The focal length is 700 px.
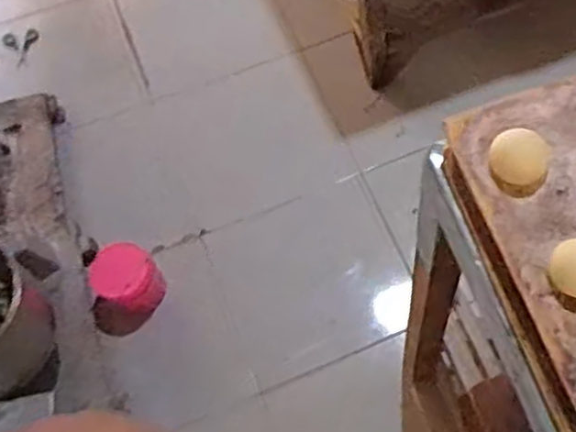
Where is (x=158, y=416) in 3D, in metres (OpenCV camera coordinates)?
(-0.283, 0.448, 1.614)

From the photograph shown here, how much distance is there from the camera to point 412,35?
1.772m

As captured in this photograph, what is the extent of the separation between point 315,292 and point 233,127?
1.685 feet

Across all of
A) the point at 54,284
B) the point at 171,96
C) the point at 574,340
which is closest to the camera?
the point at 574,340

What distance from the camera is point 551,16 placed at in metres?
1.783

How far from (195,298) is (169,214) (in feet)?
0.854

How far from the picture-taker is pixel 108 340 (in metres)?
1.650

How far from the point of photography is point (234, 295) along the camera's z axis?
1695 millimetres

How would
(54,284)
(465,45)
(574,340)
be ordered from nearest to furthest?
(574,340) < (54,284) < (465,45)

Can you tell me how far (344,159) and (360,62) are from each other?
0.823 feet

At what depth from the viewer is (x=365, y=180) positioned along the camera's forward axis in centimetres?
172.7

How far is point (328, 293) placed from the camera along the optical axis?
5.507 feet

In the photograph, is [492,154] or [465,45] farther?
[465,45]

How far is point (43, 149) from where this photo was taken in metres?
1.783

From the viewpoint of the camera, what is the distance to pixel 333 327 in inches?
64.59

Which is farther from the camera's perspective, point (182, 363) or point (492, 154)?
point (182, 363)

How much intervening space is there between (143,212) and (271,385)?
1.821ft

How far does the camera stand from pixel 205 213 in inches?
71.91

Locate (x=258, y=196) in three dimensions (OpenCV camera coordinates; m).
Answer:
(-0.070, -0.047, 1.794)

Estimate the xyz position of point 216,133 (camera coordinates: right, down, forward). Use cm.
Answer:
(-18.2, -21.6, 191.7)

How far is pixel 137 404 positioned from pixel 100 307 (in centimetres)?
23.0

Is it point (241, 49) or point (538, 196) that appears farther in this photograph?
point (241, 49)

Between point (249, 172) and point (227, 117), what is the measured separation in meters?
0.185
